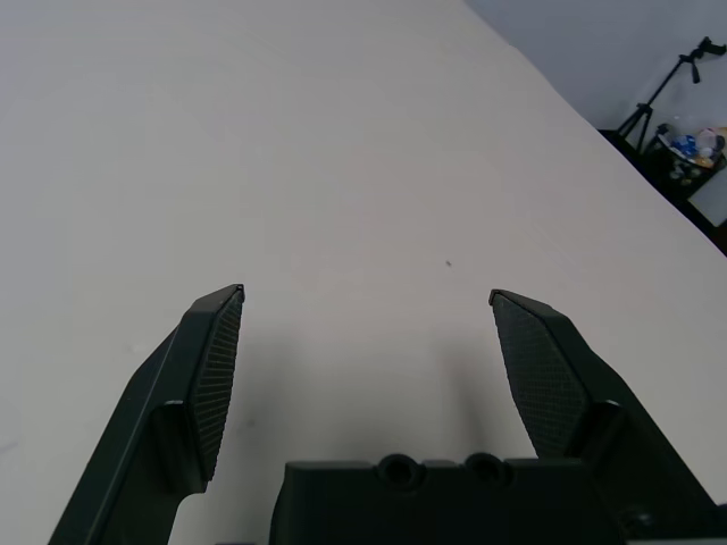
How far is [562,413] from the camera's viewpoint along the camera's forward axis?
0.304ft

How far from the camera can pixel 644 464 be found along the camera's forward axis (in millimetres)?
75

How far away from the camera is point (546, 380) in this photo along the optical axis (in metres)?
0.100

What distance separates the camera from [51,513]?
0.147 meters

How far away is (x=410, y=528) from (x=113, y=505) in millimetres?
42

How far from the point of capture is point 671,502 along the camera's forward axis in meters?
0.069

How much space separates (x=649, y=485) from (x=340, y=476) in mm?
53

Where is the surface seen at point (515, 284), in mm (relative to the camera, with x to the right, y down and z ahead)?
(89, 7, 252)

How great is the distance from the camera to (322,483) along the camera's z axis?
0.062 m

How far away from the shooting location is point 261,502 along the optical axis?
161 mm

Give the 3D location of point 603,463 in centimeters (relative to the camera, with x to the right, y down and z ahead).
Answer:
(4.8, 3.7, 8.6)

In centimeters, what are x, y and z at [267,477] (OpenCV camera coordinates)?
(-3.4, 7.7, 16.7)

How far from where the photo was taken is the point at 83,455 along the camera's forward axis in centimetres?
15.9

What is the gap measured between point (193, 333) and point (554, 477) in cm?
7.3

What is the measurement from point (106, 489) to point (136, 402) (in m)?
0.017

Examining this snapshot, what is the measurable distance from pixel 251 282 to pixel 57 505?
0.374ft

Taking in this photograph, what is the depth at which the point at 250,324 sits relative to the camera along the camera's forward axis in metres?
0.206
